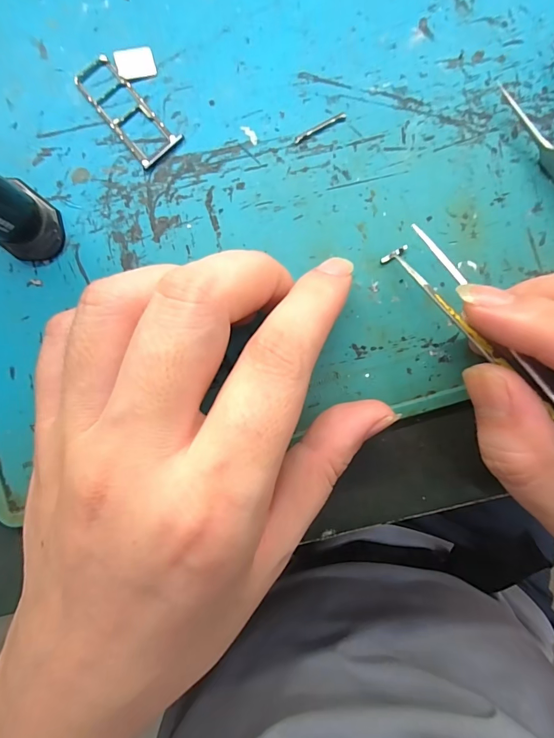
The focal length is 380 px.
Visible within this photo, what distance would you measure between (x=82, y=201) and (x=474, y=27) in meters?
0.15

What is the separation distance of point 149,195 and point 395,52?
102 mm

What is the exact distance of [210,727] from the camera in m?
0.24

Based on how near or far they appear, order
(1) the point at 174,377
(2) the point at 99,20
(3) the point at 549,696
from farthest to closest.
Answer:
(3) the point at 549,696, (2) the point at 99,20, (1) the point at 174,377

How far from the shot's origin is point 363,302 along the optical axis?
0.14 metres

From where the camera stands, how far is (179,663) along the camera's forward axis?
0.10 metres

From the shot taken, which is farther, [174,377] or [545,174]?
[545,174]

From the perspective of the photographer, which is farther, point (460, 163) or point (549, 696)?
point (549, 696)

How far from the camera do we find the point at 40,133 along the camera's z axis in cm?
13.1

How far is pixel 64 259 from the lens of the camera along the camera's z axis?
0.13 metres

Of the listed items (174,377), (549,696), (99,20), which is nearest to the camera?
(174,377)

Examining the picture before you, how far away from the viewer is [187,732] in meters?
0.25

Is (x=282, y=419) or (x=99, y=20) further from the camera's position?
(x=99, y=20)

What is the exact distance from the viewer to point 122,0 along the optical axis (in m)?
0.13

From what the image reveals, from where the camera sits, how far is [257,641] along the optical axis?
262 mm

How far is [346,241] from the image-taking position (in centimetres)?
13.8

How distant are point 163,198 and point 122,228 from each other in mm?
18

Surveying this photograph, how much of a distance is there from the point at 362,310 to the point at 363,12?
10.5 cm

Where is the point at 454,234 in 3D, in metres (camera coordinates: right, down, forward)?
(0.066, -0.050, 0.139)

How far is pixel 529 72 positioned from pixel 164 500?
0.612 feet

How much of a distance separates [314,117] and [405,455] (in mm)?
129

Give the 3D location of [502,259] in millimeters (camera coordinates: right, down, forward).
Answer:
(84, -41, 140)

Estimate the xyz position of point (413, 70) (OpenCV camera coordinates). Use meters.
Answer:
(0.049, -0.107, 0.135)
